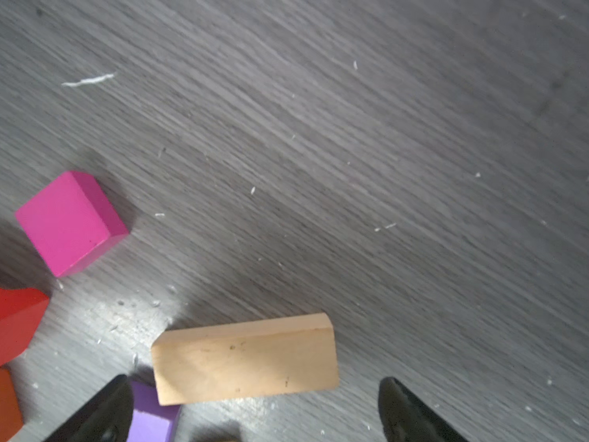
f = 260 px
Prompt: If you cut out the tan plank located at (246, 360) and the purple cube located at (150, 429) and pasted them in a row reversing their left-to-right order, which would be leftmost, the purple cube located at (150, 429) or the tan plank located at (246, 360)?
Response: the tan plank

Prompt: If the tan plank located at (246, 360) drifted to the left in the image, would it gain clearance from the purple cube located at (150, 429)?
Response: no

